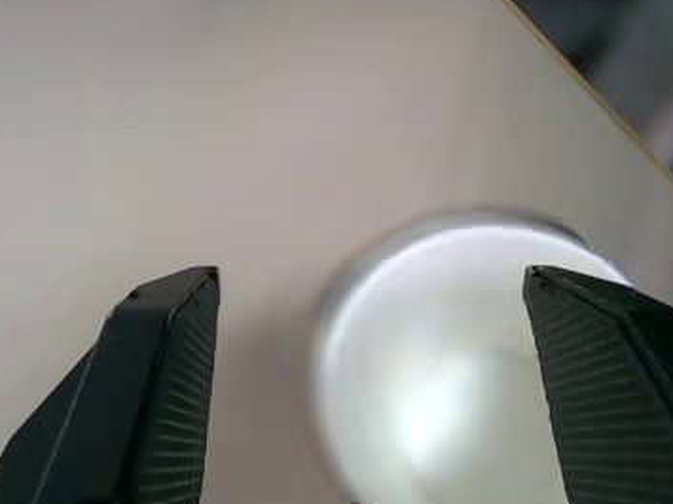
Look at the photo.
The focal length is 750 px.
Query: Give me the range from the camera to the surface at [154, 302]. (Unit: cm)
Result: 8.1 centimetres
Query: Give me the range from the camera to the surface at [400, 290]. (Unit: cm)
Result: 19.7 centimetres
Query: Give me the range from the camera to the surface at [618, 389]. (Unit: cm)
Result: 7.8 centimetres
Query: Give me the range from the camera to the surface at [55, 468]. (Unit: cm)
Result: 6.2 centimetres
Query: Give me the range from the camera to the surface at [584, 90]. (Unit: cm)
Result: 30.9 centimetres
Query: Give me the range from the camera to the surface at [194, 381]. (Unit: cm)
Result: 8.0 centimetres
